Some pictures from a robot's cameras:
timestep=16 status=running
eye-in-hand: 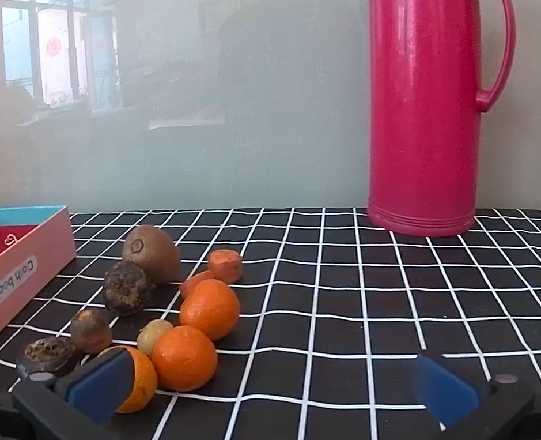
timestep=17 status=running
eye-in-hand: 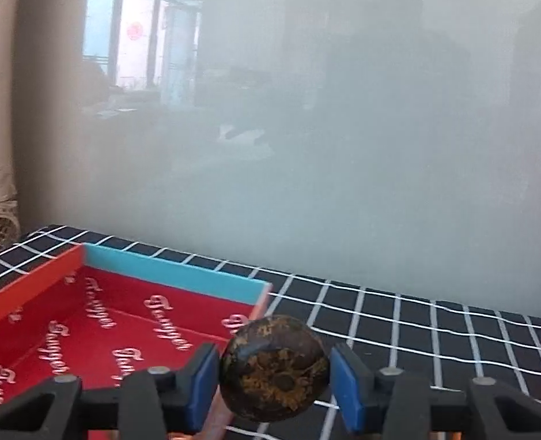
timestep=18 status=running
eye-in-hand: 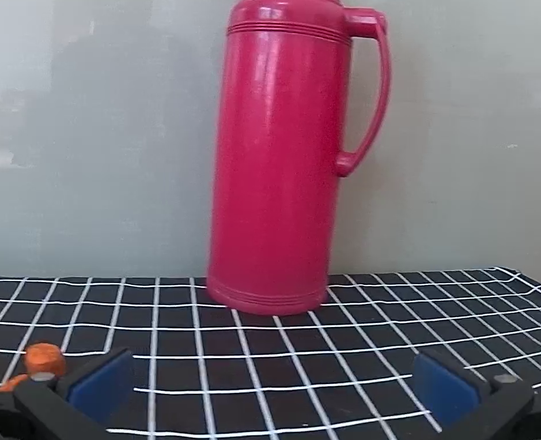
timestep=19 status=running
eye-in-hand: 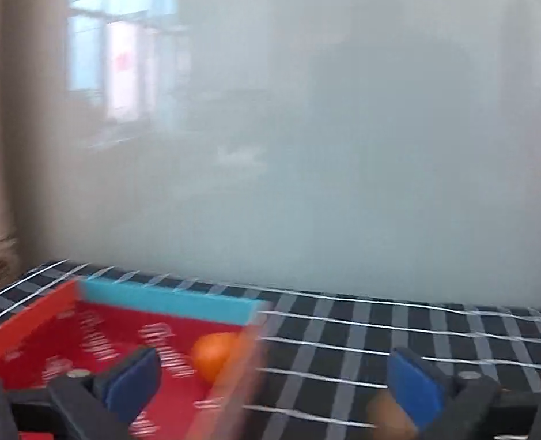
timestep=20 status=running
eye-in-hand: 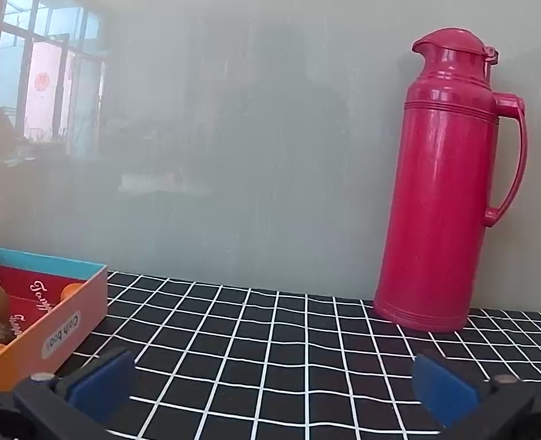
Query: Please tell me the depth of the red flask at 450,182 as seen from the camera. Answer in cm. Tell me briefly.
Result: About 50.2 centimetres from the camera.
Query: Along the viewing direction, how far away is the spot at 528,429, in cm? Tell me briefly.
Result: Roughly 6.9 centimetres.
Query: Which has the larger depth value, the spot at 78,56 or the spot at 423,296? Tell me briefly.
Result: My answer is the spot at 78,56.
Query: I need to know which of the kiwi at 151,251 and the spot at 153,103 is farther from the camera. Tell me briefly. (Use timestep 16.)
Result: The spot at 153,103 is the more distant one.
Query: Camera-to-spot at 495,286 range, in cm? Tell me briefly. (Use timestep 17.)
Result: Its depth is about 47.0 centimetres.
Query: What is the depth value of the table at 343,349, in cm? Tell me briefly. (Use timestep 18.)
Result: Approximately 37.8 centimetres.
